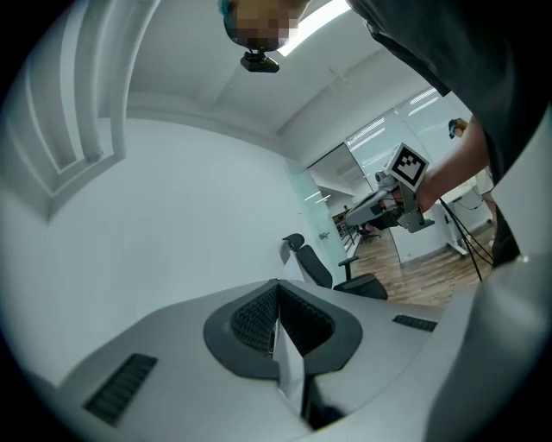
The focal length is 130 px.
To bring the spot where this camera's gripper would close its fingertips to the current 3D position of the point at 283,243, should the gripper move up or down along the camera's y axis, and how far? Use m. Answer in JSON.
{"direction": "down", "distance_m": 0.203}

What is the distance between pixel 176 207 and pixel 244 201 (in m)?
0.587

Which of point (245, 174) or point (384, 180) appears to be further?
point (245, 174)

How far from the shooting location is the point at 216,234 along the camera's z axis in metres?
0.904

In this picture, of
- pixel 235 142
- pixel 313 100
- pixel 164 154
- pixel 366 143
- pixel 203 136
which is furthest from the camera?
pixel 313 100

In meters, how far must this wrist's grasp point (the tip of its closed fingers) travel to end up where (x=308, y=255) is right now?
1.204

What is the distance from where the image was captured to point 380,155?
1619 mm

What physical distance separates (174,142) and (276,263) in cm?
145.1

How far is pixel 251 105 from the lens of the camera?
6.045 feet

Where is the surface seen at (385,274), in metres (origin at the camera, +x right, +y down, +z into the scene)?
(1.848, 0.913, 1.688)

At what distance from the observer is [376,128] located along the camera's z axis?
5.004ft

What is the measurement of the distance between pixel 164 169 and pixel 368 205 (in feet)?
3.934

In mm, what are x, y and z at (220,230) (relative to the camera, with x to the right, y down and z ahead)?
(-409, 87, 932)

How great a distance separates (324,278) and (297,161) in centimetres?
214.9

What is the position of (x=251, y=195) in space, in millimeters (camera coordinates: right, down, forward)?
(-237, -240, 1285)

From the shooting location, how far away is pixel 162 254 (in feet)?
2.000

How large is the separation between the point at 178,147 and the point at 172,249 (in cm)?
87.4

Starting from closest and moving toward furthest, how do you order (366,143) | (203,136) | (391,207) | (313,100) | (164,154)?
(391,207)
(164,154)
(203,136)
(366,143)
(313,100)

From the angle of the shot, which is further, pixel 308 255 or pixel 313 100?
pixel 313 100

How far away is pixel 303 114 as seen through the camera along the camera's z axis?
7.150 ft

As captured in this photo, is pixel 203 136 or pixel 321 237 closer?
pixel 203 136

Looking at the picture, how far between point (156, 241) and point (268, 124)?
9.133 ft

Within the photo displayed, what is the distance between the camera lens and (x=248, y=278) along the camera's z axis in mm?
938

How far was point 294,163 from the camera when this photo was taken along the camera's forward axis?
2.279 metres

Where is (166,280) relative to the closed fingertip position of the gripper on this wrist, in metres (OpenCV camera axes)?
(-0.620, 0.296, 0.462)

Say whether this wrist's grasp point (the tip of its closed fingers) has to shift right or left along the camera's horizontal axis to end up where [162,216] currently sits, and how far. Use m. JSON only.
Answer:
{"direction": "left", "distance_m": 0.722}

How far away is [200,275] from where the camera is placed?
2.354 feet
